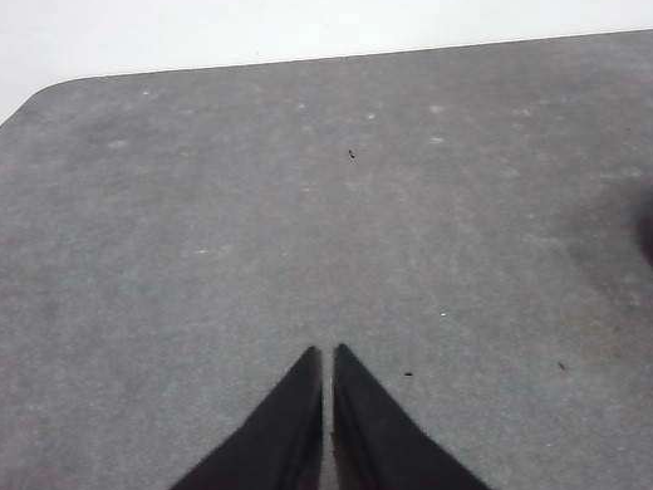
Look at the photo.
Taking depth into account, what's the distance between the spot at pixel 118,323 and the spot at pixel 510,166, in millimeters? approx. 303 millimeters
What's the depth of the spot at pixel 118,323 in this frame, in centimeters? approx. 31.7 centimeters
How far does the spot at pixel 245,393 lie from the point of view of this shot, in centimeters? approx. 27.1 centimeters
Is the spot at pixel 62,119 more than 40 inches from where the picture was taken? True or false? false
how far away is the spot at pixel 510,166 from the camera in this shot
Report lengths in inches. approx. 17.3 inches
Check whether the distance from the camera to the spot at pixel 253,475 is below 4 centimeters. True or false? false
